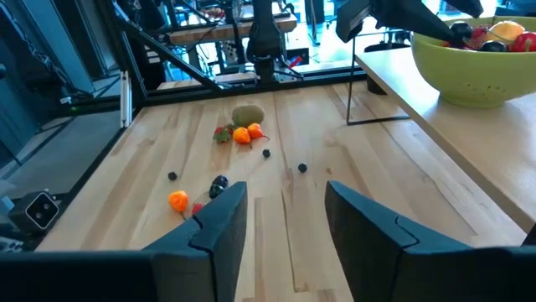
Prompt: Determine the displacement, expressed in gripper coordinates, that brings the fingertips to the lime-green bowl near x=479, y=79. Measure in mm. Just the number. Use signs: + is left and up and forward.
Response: [-184, 31, 159]

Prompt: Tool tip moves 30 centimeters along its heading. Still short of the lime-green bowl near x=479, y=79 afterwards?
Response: No.

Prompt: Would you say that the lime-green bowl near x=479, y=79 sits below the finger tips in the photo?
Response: No.

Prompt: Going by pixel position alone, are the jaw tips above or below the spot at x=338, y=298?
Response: Above.

